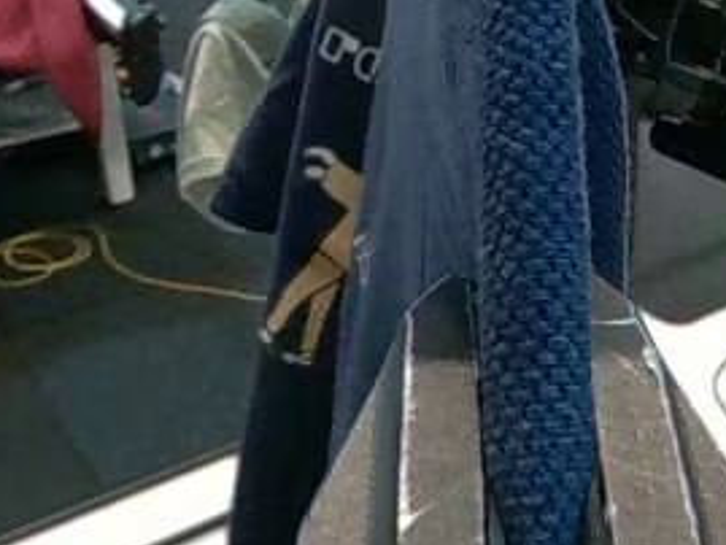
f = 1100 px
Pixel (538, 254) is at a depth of 7.5cm.
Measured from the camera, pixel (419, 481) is 7.0cm away.
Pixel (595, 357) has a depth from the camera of 8.0cm.
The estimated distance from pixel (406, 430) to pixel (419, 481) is 0.5cm.
